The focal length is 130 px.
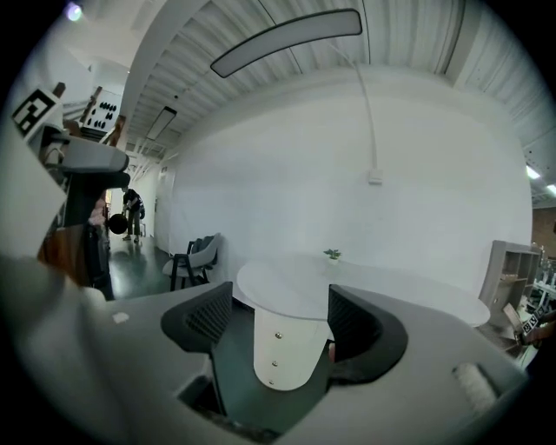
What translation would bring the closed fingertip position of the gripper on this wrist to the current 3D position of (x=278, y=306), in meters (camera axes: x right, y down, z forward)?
(0.000, 0.194, 0.232)

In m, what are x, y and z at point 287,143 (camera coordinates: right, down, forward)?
(0.051, -0.623, 0.970)

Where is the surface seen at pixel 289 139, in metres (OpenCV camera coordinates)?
(0.073, -0.660, 0.961)

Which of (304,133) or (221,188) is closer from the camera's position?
(304,133)

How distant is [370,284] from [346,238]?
329 millimetres

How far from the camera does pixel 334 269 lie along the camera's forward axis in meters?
0.754

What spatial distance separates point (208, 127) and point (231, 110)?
19.23 inches

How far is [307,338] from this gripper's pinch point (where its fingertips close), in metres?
0.455

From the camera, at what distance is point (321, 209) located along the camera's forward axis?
85.0 cm

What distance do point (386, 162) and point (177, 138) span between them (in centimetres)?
348.3

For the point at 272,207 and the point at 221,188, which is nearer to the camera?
the point at 272,207

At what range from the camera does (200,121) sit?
168.1 centimetres

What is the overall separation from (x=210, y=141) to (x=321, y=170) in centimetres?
152.9

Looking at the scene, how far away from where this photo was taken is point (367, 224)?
2.367 ft

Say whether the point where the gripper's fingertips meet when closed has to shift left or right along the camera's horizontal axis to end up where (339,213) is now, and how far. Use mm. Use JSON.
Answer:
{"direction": "right", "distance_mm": 382}

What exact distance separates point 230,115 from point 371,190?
69.03 inches

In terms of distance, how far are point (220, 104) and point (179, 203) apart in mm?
1619

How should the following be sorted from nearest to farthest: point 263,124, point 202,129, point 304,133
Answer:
point 304,133 → point 263,124 → point 202,129

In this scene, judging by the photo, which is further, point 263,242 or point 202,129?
point 202,129

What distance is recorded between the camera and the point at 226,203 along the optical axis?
4.104 feet

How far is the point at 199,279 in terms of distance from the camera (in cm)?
148.0

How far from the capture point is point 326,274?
76.5 cm

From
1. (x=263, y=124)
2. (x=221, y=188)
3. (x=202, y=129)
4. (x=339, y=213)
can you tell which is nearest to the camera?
(x=339, y=213)

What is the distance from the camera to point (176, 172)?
6.246ft

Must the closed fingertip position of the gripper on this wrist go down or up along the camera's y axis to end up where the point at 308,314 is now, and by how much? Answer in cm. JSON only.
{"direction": "down", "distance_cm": 20.6}

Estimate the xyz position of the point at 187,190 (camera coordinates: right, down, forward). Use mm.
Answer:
(-1373, -440, 1659)

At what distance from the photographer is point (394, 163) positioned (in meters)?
0.636
